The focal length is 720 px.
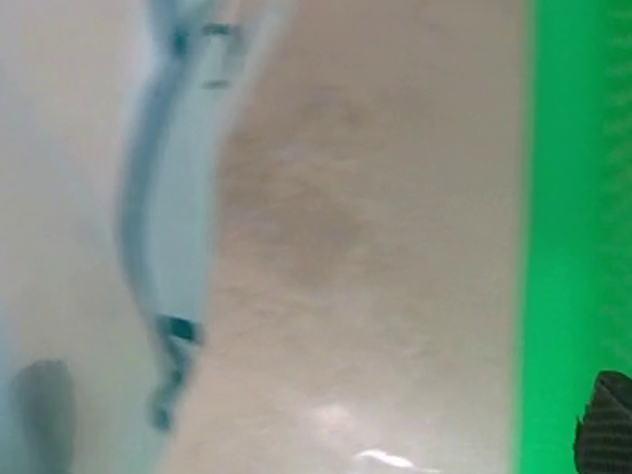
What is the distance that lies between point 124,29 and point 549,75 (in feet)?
0.860

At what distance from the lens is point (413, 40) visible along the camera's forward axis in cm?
28.4

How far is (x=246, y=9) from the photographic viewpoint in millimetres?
325

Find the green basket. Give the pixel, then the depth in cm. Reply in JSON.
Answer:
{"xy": [596, 95], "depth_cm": 16.3}

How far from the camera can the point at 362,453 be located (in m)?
0.288

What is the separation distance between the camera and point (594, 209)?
6.38 inches

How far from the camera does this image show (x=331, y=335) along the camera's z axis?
29.7 centimetres

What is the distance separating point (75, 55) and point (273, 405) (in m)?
0.214

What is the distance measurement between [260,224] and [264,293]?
0.098ft

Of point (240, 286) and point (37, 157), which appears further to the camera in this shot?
point (37, 157)

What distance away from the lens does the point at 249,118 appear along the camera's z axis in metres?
0.321

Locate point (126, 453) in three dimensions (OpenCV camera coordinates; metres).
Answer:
(-0.089, 0.100, 0.347)

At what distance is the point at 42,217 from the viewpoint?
1.262 feet

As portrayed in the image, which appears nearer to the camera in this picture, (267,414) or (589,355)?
(589,355)

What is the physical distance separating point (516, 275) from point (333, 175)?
86 millimetres

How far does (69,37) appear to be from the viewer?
38.2 centimetres

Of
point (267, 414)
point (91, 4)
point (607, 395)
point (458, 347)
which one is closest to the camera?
point (607, 395)

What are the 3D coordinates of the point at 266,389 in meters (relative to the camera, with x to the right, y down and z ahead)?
(-0.021, 0.064, 0.311)
